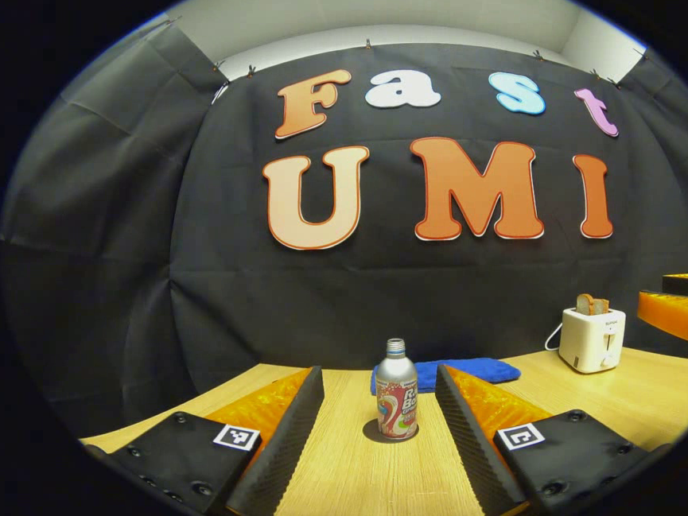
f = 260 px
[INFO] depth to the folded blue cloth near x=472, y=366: 49.9 cm.
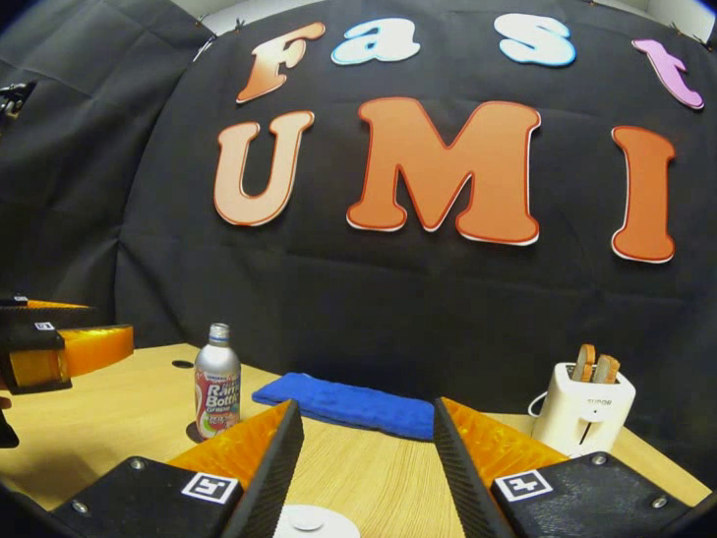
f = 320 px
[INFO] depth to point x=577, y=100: 42.3 cm.
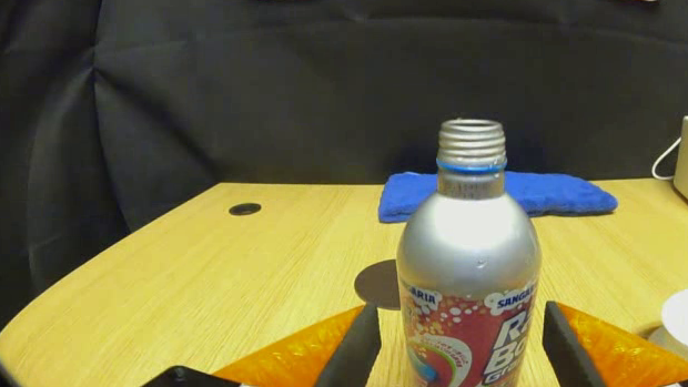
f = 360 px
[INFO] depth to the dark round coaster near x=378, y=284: 33.3 cm.
